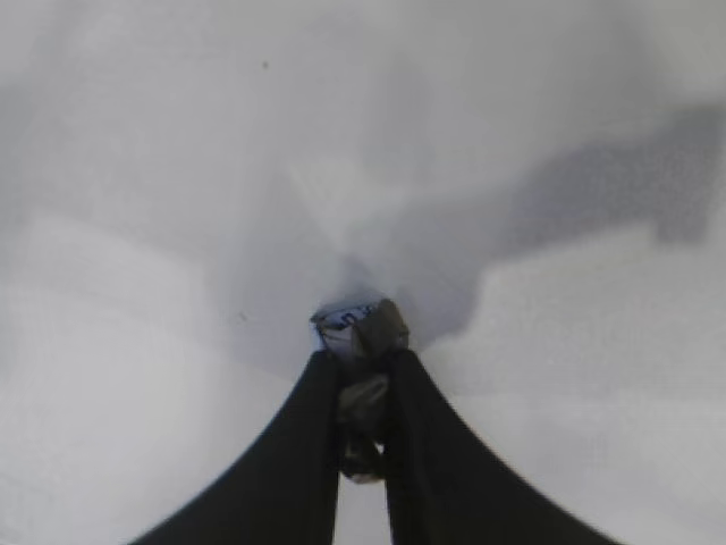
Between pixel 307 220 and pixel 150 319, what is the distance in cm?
4.3

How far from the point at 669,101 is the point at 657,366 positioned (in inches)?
2.24

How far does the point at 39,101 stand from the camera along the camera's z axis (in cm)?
10.8

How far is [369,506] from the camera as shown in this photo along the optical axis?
141 mm

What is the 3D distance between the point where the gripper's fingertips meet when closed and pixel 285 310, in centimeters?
2.1

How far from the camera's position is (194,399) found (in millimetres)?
131

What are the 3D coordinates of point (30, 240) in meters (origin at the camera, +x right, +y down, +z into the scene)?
(-0.071, -0.002, 0.118)

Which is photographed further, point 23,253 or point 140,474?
point 140,474

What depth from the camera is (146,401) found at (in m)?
0.13

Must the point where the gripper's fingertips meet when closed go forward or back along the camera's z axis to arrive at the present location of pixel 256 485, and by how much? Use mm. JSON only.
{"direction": "back", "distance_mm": 50}

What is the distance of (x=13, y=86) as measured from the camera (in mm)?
107

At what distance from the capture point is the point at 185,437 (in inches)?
5.33

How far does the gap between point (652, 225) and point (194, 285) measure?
0.10 m

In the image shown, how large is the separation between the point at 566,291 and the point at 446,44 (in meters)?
0.06

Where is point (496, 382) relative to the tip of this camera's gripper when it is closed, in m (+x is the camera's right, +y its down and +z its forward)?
(0.031, 0.004, 0.005)

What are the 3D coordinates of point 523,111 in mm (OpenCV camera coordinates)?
(30, -26, 105)

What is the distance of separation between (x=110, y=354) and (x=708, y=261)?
13.0cm

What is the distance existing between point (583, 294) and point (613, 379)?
0.02 metres

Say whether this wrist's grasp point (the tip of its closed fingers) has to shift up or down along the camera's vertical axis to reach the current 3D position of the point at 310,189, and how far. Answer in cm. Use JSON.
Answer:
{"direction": "up", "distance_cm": 3.8}

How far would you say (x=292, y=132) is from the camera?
0.11 m

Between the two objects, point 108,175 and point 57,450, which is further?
point 57,450

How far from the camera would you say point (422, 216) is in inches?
4.45

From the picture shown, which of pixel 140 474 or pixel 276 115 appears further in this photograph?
pixel 140 474

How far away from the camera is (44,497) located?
144 millimetres

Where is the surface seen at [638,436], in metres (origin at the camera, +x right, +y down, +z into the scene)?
(0.063, 0.043, 0.130)
